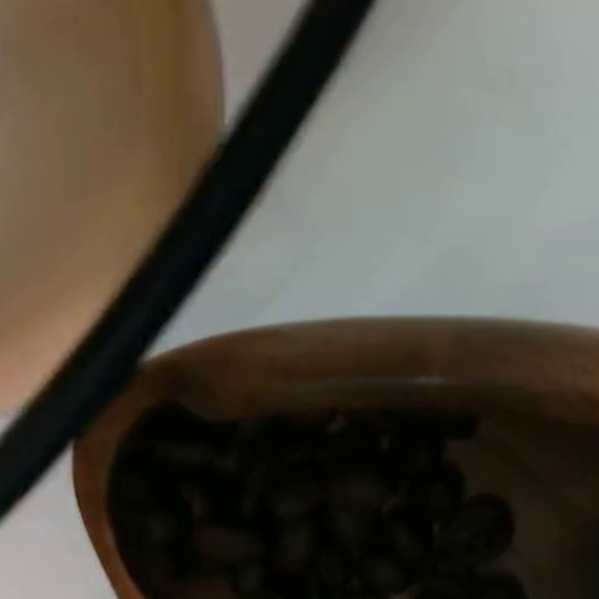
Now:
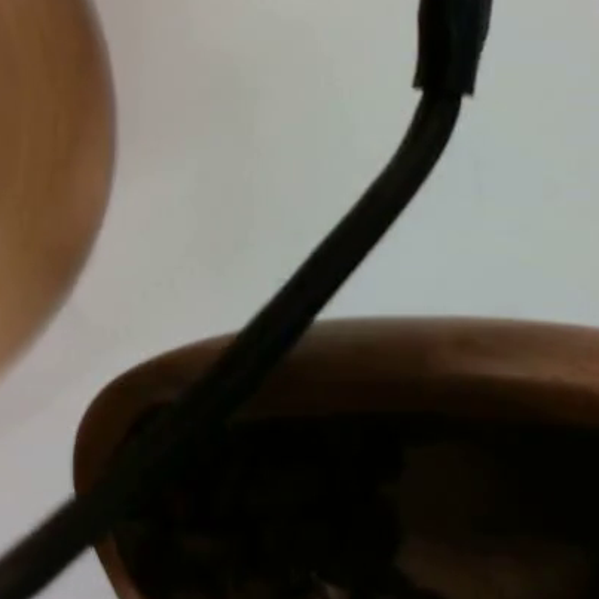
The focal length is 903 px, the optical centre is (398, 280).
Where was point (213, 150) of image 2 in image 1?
[393, 30]
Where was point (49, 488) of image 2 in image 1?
hidden
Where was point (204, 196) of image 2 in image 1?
[391, 82]
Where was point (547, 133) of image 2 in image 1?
out of view
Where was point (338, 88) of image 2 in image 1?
out of view
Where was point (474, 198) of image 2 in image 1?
out of view
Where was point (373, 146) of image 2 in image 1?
out of view
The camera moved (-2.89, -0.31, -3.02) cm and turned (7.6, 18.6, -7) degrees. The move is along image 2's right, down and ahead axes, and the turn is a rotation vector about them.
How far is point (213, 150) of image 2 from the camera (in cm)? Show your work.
In image 1: (393, 30)
Lens distortion: small
Without the rotation = (393, 30) rotated by (-7.6, -18.6, 7) degrees = (118, 129)
Disparity in x = 118 - 213 = -95 px
Pixels from centre = 118 - 398 = -280 px
Depth = (focal length * move right - pixels from centre * move ahead) / disparity = (903 * (-2.89) - (-280) * (-3.02)) / (-95) = (-2609.67 - 845.6) / (-95) = -3455.27 / (-95) = 36.4 cm
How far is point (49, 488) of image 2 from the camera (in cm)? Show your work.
In image 1: hidden, so can't triangulate
Estimated depth ≈ 32.7 cm
